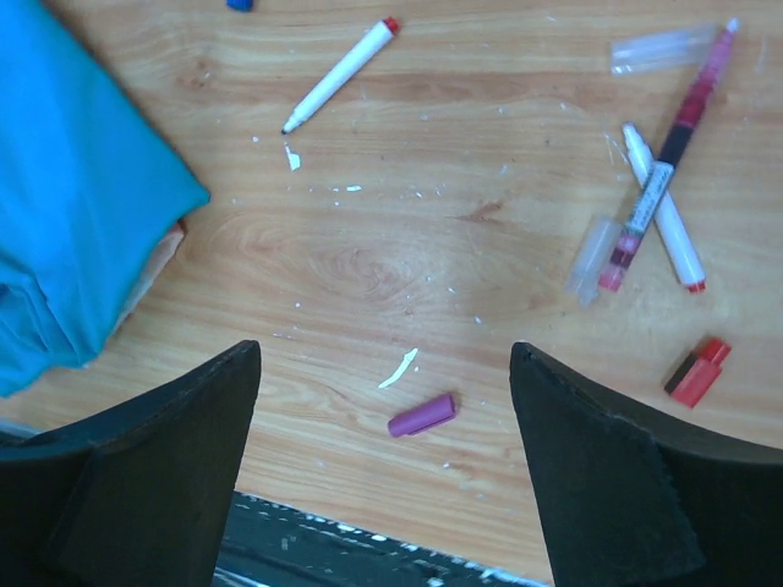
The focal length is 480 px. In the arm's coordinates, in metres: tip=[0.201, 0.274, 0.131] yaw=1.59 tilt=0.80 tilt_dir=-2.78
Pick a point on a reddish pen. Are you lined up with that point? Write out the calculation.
Reddish pen: at (694, 104)
Going straight down, the gripper lands at: (447, 301)
Error right in the picture ≈ 0.108 m
Error up in the picture ≈ 0.092 m
Picture right, in the arm's axes = (cos(yaw), sin(yaw)) = (cos(1.59), sin(1.59)) = (-0.019, 1.000)
Picture up, in the arm's axes = (-sin(yaw), cos(yaw)) = (-1.000, -0.019)
Move = error right × picture right + error up × picture up = 0.108 × (-0.019, 1.000) + 0.092 × (-1.000, -0.019) = (-0.094, 0.106) m
New position = tip + move = (0.201, 0.274) + (-0.094, 0.106) = (0.107, 0.380) m
Distance to move = √((-0.094)² + 0.106²) = 0.142 m
Lined up (within 0.02 m)? 0.142 ≥ 0.02, so no
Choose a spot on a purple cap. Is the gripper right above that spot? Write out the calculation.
Purple cap: at (438, 410)
Going straight down, the gripper lands at: (447, 301)
Error right in the picture ≈ -0.003 m
Error up in the picture ≈ -0.060 m
Picture right, in the arm's axes = (cos(yaw), sin(yaw)) = (cos(1.59), sin(1.59)) = (-0.019, 1.000)
Picture up, in the arm's axes = (-sin(yaw), cos(yaw)) = (-1.000, -0.019)
Move = error right × picture right + error up × picture up = -0.003 × (-0.019, 1.000) + (-0.060) × (-1.000, -0.019) = (0.060, -0.002) m
New position = tip + move = (0.201, 0.274) + (0.060, -0.002) = (0.261, 0.272) m
Distance to move = √(0.060² + (-0.002)²) = 0.060 m
Lined up (within 0.02 m)? 0.060 ≥ 0.02, so no
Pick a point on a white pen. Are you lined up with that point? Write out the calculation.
White pen: at (382, 33)
Going straight down, the gripper lands at: (447, 301)
Error right in the picture ≈ -0.034 m
Error up in the picture ≈ 0.139 m
Picture right, in the arm's axes = (cos(yaw), sin(yaw)) = (cos(1.59), sin(1.59)) = (-0.019, 1.000)
Picture up, in the arm's axes = (-sin(yaw), cos(yaw)) = (-1.000, -0.019)
Move = error right × picture right + error up × picture up = -0.034 × (-0.019, 1.000) + 0.139 × (-1.000, -0.019) = (-0.138, -0.037) m
New position = tip + move = (0.201, 0.274) + (-0.138, -0.037) = (0.063, 0.237) m
Distance to move = √((-0.138)² + (-0.037)²) = 0.143 m
Lined up (within 0.02 m)? 0.143 ≥ 0.02, so no
